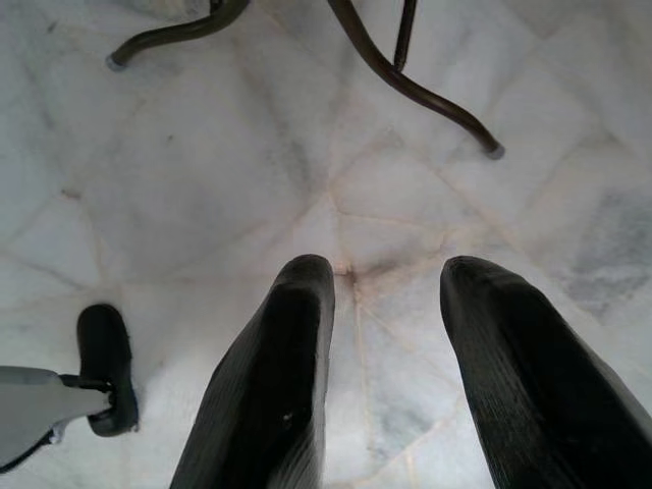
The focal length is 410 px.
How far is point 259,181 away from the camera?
668mm

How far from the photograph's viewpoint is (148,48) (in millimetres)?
614

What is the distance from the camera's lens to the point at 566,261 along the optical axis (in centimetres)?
67.5

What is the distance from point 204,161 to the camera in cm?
66.7

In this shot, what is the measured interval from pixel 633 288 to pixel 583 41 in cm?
47.1

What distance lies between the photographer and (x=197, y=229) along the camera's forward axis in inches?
25.98

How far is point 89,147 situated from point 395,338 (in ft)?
1.908

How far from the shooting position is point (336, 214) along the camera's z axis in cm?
66.9

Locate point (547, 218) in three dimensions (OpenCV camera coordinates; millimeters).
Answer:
(365, -35, 679)

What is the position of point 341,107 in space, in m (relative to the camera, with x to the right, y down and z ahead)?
(0.026, -0.217, 0.678)

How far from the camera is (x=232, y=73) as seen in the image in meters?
0.676

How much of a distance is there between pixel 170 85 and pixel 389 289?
48.7 centimetres

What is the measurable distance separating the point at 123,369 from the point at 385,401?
0.404m

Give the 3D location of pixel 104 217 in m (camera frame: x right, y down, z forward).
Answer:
(-0.355, -0.036, 0.659)

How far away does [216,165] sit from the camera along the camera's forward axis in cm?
66.7

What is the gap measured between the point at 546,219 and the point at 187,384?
0.635 metres

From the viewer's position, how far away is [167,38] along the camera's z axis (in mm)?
583

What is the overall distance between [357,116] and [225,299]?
1.193ft
